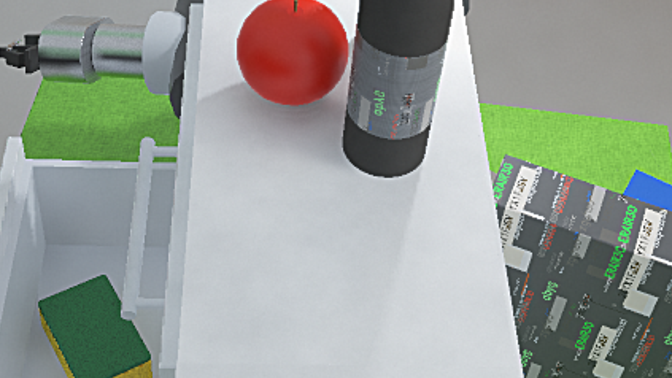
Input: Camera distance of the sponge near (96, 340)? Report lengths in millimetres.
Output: about 1035 mm
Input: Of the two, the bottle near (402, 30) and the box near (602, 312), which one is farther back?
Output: the box
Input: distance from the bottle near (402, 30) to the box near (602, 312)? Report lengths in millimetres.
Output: about 317 mm
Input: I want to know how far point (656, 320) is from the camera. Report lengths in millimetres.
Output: about 868 mm
